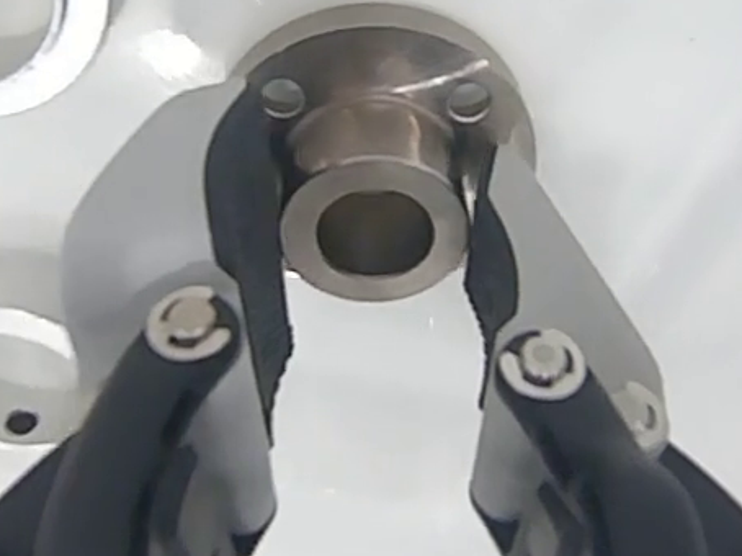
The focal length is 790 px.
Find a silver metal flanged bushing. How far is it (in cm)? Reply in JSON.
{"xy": [391, 103], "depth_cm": 12.5}
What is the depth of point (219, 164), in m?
0.11
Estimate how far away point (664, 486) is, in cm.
7.8
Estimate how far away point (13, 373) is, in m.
0.17
